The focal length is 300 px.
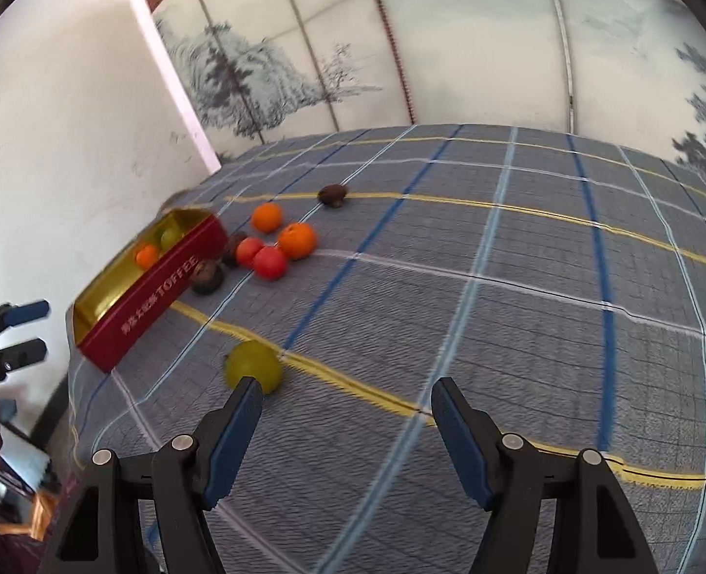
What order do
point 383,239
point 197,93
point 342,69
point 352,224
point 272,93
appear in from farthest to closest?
point 197,93, point 272,93, point 342,69, point 352,224, point 383,239

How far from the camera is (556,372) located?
0.138 meters

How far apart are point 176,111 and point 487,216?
2.063m

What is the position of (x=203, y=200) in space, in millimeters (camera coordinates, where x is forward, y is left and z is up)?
(560, 314, 186)

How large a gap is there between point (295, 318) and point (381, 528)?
0.523ft

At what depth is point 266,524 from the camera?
11.7 cm

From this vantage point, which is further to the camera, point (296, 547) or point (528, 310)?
point (528, 310)

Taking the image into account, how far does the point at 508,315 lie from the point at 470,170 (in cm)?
23.6

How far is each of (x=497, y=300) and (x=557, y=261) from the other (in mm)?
71

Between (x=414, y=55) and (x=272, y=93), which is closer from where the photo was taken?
(x=414, y=55)

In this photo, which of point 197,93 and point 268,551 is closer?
point 268,551

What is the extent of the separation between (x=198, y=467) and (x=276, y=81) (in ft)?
4.993

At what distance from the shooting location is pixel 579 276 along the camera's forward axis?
179 millimetres

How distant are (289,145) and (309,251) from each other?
54.2 centimetres

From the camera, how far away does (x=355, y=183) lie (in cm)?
38.6

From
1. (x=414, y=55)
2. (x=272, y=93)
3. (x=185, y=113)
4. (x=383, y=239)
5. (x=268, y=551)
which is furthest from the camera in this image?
(x=185, y=113)

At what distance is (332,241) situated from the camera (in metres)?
0.292

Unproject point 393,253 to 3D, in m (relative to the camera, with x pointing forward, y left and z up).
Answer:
(0.253, -0.034, 0.029)

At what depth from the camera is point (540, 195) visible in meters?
0.265

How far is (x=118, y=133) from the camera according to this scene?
1.184m

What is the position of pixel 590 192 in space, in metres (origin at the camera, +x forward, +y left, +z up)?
(0.249, -0.270, 0.111)

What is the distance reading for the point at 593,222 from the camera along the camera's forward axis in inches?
8.45

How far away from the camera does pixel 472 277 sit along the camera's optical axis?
208mm
